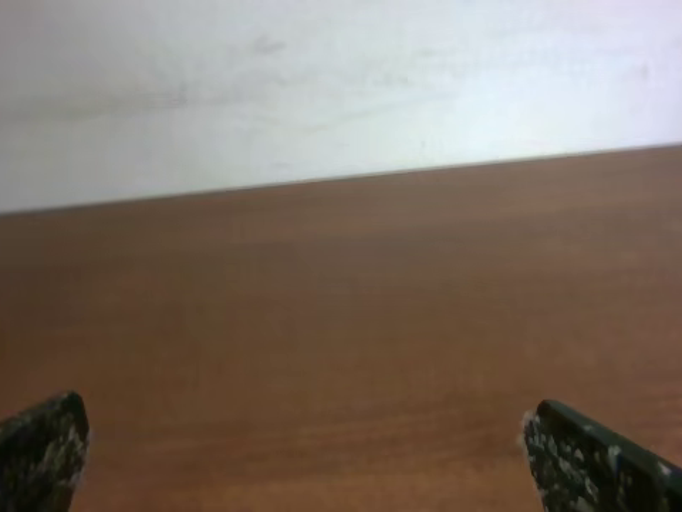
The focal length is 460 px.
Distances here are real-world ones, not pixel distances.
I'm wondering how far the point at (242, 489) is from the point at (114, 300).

24.6 cm

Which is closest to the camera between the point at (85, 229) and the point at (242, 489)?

the point at (242, 489)

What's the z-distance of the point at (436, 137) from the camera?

60.3 cm

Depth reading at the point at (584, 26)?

54.3 cm

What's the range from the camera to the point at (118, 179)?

60.6 cm

